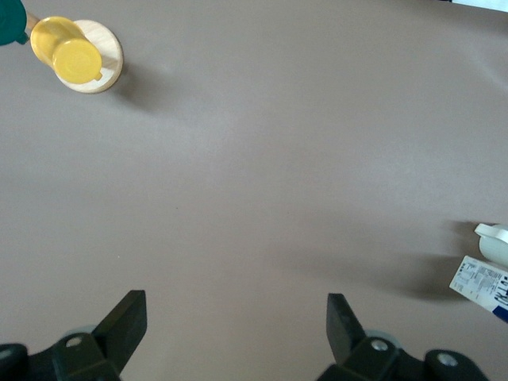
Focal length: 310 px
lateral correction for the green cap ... 25.3 cm to the left
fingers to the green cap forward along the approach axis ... 19.3 cm
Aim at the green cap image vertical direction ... Up
